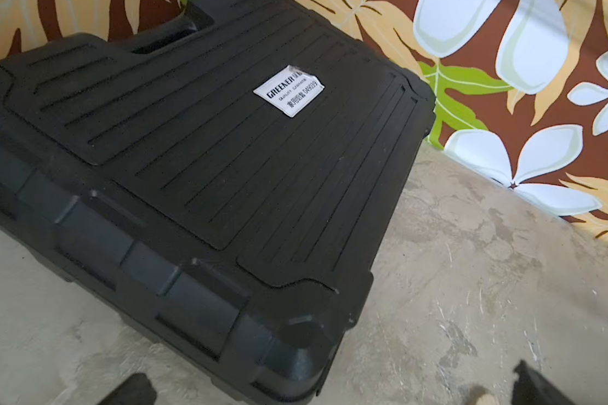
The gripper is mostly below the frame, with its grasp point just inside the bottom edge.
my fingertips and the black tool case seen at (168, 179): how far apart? 0.168m
